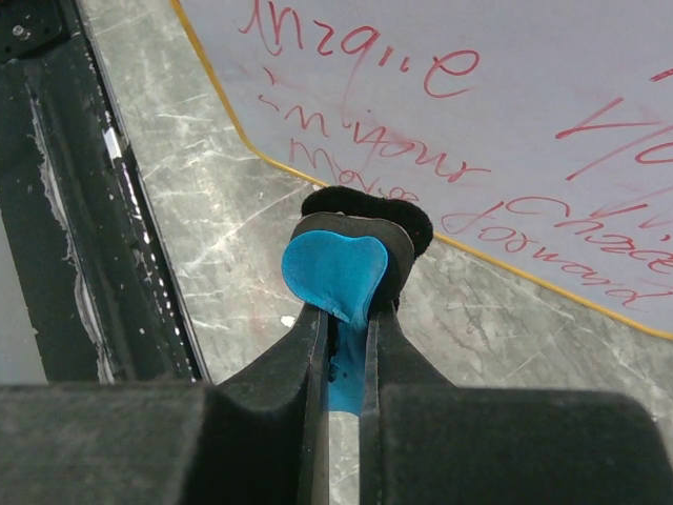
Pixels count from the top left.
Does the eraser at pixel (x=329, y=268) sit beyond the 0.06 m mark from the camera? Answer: Yes.
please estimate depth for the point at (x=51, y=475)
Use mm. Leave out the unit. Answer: 33
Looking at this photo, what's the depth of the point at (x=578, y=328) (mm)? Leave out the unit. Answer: 310
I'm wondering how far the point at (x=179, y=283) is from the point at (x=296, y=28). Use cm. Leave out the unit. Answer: 23.4
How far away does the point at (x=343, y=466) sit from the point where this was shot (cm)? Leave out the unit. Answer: 32.8
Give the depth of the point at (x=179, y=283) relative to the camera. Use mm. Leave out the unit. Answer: 377
